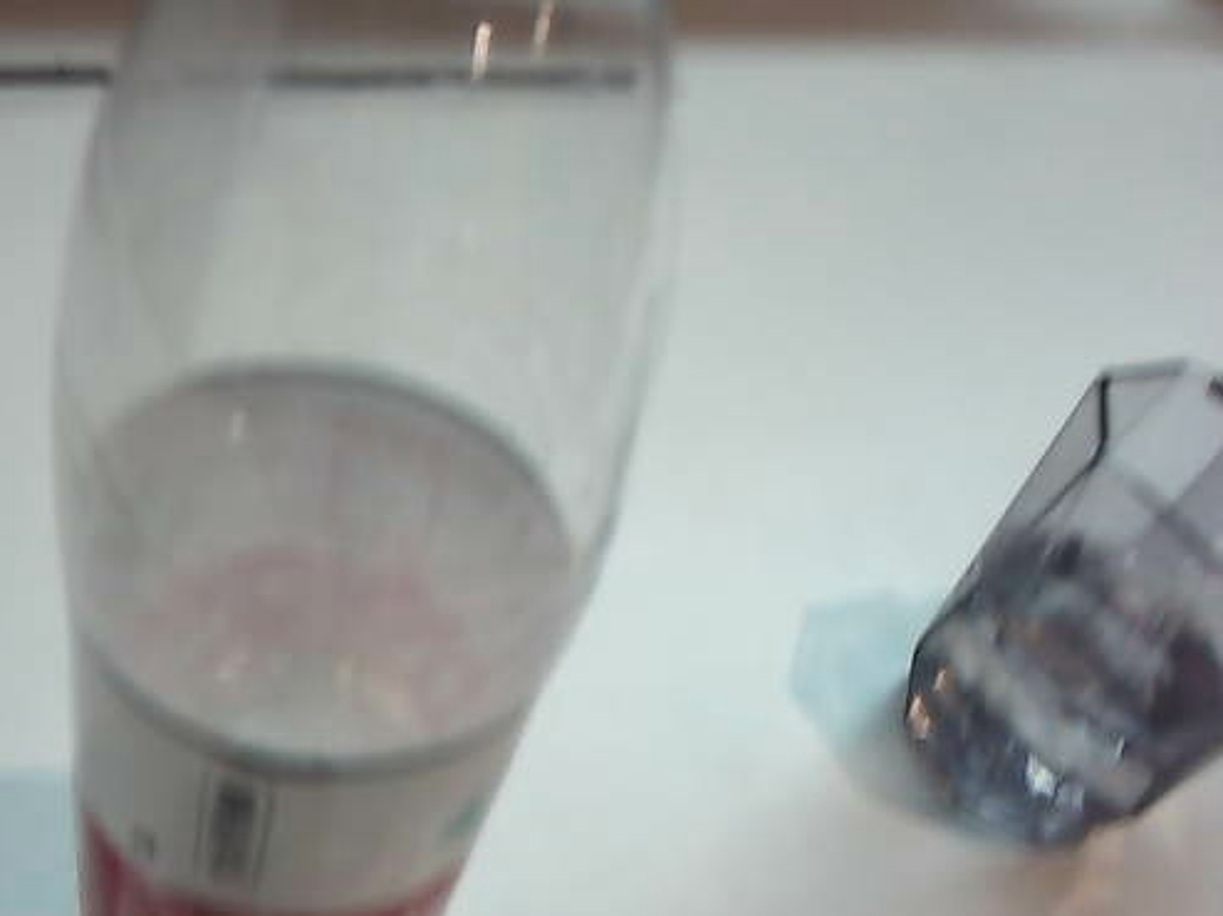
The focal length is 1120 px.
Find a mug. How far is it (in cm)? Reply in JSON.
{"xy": [1095, 622], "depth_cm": 25.5}
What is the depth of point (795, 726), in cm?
31.4
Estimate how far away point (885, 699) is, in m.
0.328
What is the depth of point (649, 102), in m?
0.551
